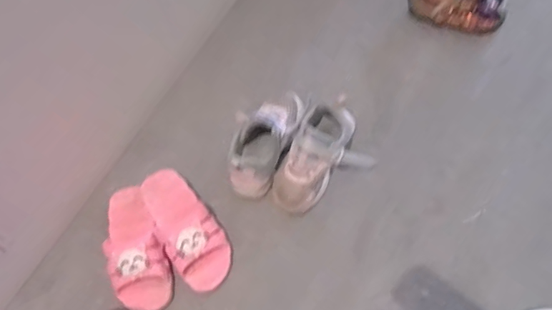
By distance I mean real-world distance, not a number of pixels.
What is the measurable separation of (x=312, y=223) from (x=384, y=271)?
12.8 centimetres

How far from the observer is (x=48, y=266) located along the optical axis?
0.72 meters

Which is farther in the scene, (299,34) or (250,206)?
(299,34)

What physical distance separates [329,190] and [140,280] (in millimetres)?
306

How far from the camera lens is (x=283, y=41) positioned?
87.7 centimetres

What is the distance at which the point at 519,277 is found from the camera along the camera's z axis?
0.61m

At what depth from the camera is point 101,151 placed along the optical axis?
76.0cm

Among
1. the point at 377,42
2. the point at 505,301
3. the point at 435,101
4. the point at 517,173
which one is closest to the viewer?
the point at 505,301

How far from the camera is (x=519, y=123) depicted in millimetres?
714

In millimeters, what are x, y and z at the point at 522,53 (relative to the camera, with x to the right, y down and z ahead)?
(443, -182, 788)

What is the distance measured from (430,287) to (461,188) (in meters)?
0.17

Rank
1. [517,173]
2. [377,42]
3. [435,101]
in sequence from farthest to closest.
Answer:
[377,42], [435,101], [517,173]

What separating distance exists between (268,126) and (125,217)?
0.27 metres

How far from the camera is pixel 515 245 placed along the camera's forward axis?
0.62 metres

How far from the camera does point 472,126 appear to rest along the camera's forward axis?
0.73 meters

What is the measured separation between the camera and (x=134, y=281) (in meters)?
0.66

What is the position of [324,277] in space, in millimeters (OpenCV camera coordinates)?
(70, 177, 637)

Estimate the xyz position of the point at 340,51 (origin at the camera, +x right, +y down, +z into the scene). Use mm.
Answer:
(122, -191, 852)

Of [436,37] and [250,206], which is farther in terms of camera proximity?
[436,37]

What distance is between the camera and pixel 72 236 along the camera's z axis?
737 mm

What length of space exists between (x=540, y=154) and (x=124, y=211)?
0.66m

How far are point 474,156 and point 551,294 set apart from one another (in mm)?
235

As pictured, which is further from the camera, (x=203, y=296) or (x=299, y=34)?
(x=299, y=34)
